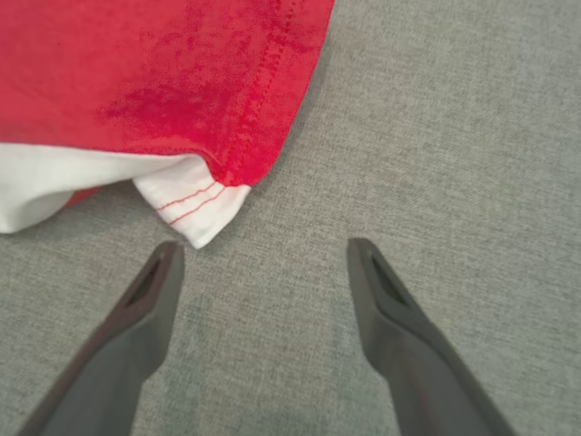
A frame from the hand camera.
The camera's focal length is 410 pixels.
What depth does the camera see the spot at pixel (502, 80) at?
172 millimetres.

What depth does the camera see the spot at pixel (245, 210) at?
144 millimetres.

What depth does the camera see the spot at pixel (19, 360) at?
128 millimetres.

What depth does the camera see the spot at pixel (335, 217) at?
146 millimetres.

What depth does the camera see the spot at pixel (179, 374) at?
130 millimetres.

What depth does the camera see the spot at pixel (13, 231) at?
129 millimetres.

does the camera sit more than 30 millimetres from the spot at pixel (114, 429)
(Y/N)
Y.

